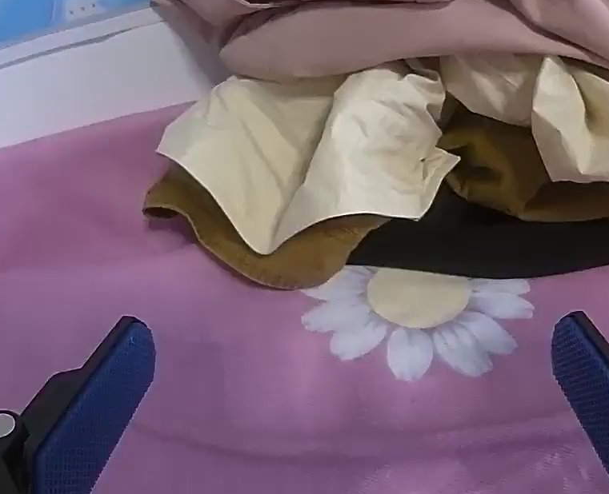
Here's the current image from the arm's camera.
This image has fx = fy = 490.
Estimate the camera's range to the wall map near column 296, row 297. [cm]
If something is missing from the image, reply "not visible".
not visible
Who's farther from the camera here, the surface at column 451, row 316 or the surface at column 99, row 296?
Ranking the surface at column 451, row 316 and the surface at column 99, row 296 by depth, the farther comes out as the surface at column 99, row 296.
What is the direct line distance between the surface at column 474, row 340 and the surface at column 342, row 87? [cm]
Measured point to point, the surface at column 474, row 340 and the surface at column 342, row 87 are 15.6 cm apart.
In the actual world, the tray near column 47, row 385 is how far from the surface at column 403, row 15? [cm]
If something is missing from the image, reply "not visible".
not visible
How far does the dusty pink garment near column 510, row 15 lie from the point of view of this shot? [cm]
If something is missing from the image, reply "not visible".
In this image, the depth of the dusty pink garment near column 510, row 15 is roughly 21.8 cm.
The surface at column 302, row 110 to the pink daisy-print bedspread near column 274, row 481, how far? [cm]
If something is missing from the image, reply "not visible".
As the crow flies, the surface at column 302, row 110 to the pink daisy-print bedspread near column 274, row 481 is 20.4 cm.
